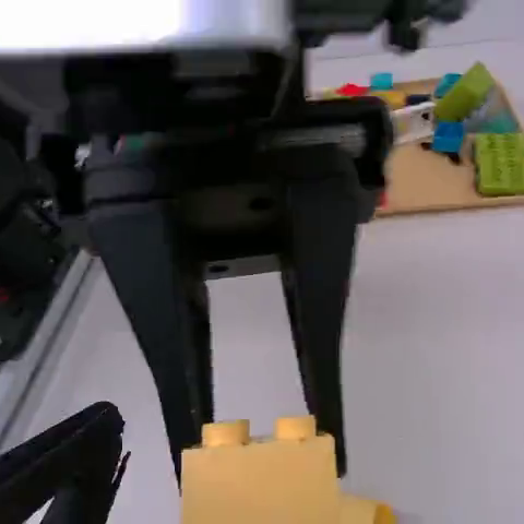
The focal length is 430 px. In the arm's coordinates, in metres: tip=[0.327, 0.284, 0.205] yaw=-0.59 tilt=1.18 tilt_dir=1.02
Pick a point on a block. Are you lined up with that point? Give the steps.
Block: pixel (260, 485)
Spot straight below the gripper: (329, 429)
Gap right in the image ≈ -0.015 m
Gap up in the image ≈ -0.012 m
Image right, in the arm's axes = (cos(yaw), sin(yaw)) = (cos(-0.59), sin(-0.59)) = (0.831, -0.556)
Image up, in the arm's axes = (-sin(yaw), cos(yaw)) = (0.556, 0.831)
Move = gap right * image right + gap up * image up = -0.015 * (0.831, -0.556) + (-0.012) * (0.556, 0.831) = (-0.019, -0.002) m
Target = tip + move = (0.327, 0.284) + (-0.019, -0.002) = (0.308, 0.282) m
Length of the move = sqrt((-0.019)^2 + (-0.002)^2) = 0.019 m
Lined up (within 0.02 m)? 0.019 < 0.02, so yes
